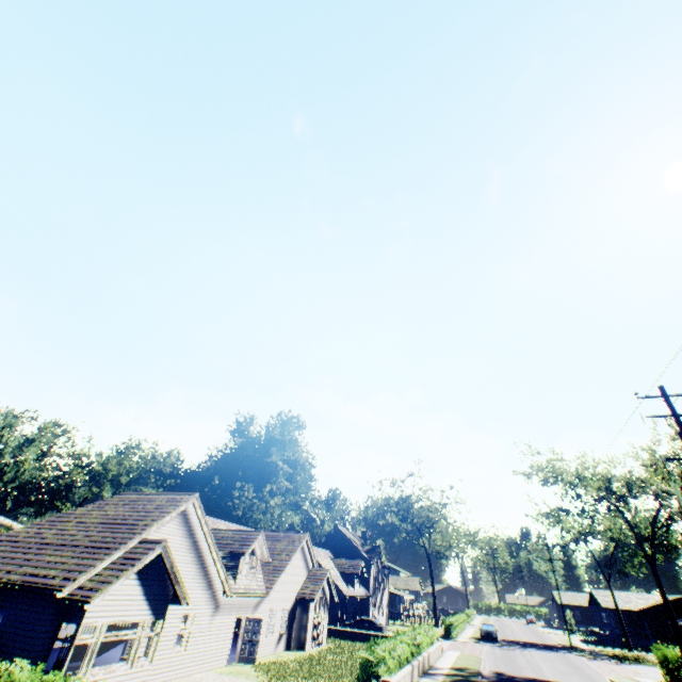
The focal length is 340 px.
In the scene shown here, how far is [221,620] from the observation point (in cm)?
1983

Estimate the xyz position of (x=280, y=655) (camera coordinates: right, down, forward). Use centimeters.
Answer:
(-414, 2167, 2347)

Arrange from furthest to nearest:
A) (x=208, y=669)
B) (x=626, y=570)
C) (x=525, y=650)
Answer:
(x=626, y=570), (x=525, y=650), (x=208, y=669)

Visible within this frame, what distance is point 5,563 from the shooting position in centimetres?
1470

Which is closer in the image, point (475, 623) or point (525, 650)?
point (525, 650)

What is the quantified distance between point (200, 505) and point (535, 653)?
128ft

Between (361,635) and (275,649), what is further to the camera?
(361,635)

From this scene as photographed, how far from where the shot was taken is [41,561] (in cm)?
1443

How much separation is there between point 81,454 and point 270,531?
45.1 metres

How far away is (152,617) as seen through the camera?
14.7 metres

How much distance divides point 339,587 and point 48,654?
31030mm

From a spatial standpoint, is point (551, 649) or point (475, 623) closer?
point (551, 649)

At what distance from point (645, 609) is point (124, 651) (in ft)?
224

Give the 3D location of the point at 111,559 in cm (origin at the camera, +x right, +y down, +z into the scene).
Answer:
(-952, 908, 1414)

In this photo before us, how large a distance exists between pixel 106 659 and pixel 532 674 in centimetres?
2839

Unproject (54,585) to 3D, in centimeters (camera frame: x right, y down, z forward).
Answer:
(-1057, 903, 1259)

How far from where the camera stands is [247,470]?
7431 centimetres

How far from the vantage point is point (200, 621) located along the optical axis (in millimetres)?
18469

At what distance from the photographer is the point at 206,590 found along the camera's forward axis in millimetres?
19109

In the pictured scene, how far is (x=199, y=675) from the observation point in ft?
57.4

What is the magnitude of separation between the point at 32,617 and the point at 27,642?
710 mm

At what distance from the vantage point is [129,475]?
6894cm

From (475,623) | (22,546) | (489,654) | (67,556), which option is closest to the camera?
(67,556)
